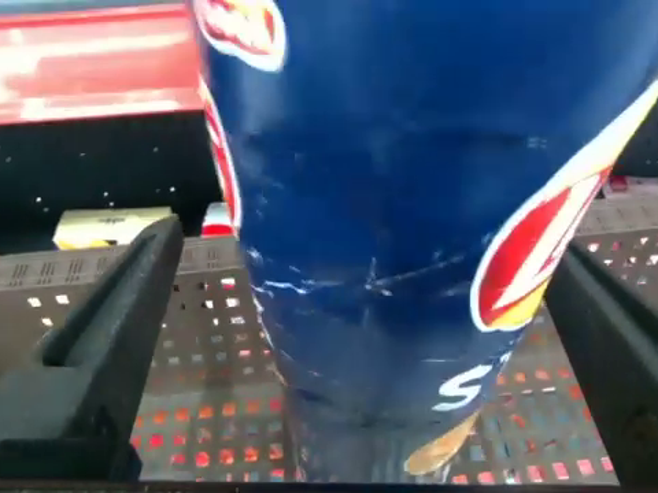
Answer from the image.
Prompt: how far is it the spot at pixel (193, 364) to the spot at pixel (606, 325)
Answer in centimetres. Number only.
Response: 19.1

Prompt: Depth reading at the spot at pixel (606, 325) in centimetres? Number only.
Response: 8.7

Prompt: is the spot at pixel (41, 100) further away than 30 cm from cam
True or false?
Response: False

Prompt: Work out whether the spot at pixel (644, 363) or the spot at pixel (193, 364) is the more distant one.
Response: spot at pixel (193, 364)

Prompt: What's the range from the camera to the spot at pixel (236, 358) in centimetres? Number only.
Response: 22.9

Prompt: So how far away from us is the spot at pixel (627, 330) in this picture in centimetres? Number only.
Response: 8.3

Prompt: Depth reading at the spot at pixel (106, 60) in centimetres? Number only.
Response: 20.2

